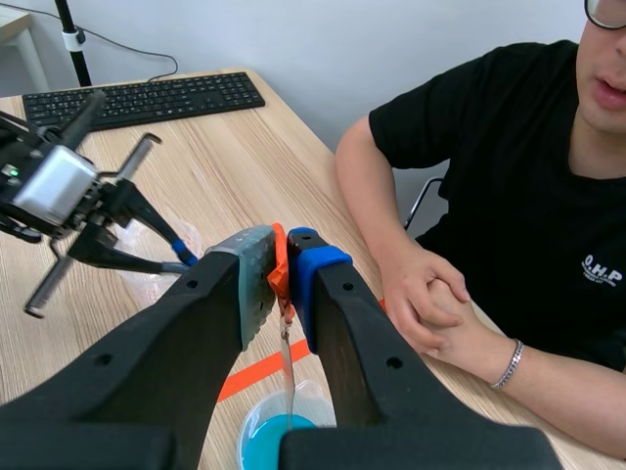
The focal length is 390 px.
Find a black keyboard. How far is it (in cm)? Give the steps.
Pixel: (155, 102)
Endpoints: (26, 116), (258, 91)
Size in pixels = √((258 − 26)² + (116 − 91)²) = 233 px
Physical size ≈ 41.2 cm
Distance from the camera = focal length × physical size ÷ size in pixels = 390 × 41.2 ÷ 233 = 69.0 cm
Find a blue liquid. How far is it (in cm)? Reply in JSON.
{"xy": [261, 449], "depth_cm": 36.0}
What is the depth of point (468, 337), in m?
0.446
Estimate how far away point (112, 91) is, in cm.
71.4
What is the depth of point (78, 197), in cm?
24.2
